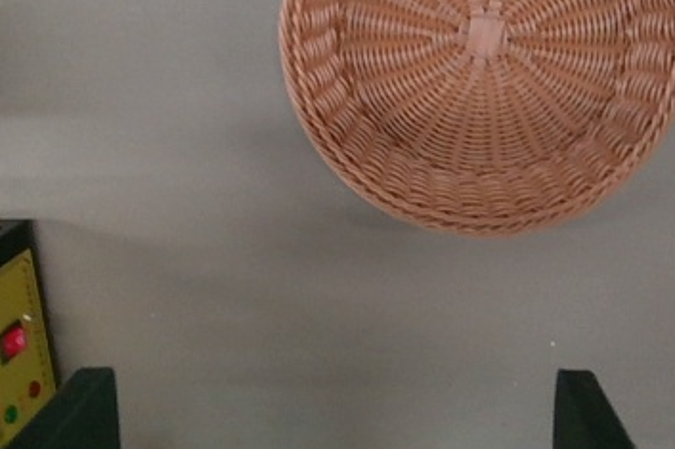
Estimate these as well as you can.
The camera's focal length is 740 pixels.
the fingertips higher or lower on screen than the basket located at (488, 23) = lower
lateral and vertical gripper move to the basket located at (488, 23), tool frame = 8 cm to the right, 8 cm up
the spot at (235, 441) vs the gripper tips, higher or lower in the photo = lower
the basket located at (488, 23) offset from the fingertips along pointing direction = 41 cm
